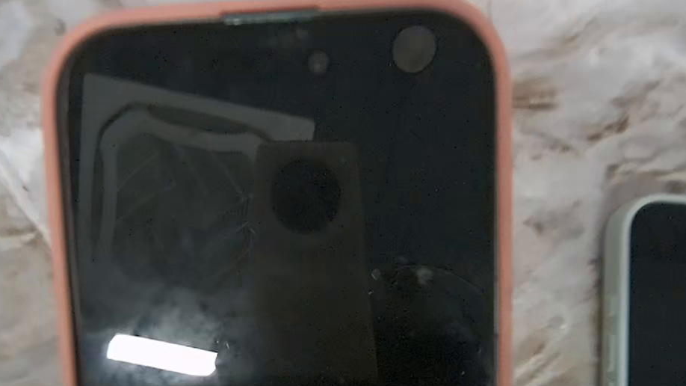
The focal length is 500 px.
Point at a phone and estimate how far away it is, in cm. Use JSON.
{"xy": [279, 144], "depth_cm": 7.7}
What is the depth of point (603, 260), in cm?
17.2
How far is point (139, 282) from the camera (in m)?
0.076
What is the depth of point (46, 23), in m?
0.176
